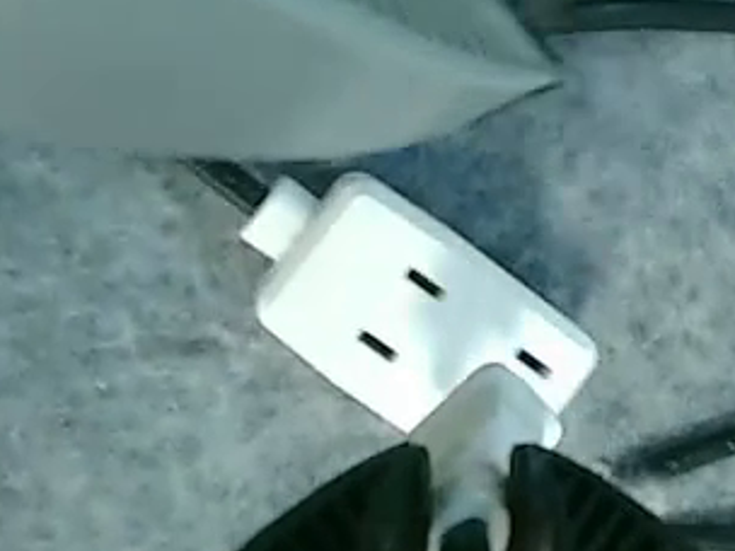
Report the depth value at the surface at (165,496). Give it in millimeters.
about 191mm

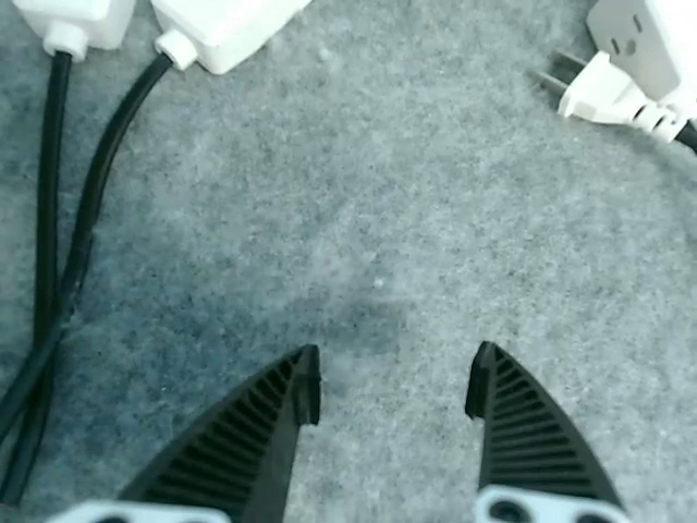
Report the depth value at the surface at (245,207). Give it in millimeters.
about 161mm

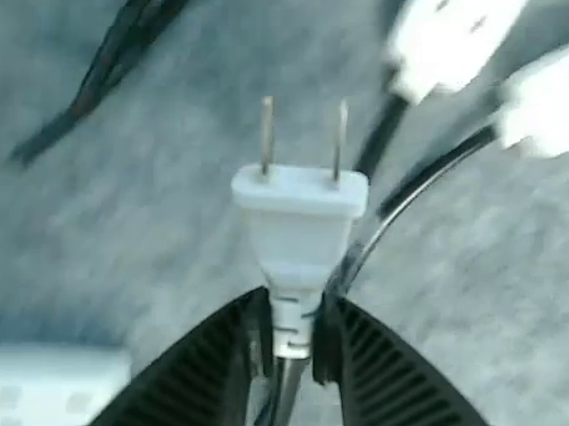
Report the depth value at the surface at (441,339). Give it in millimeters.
about 196mm

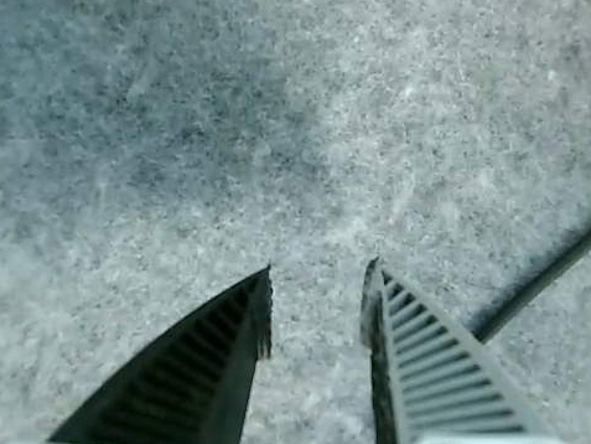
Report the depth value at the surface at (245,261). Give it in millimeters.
about 189mm

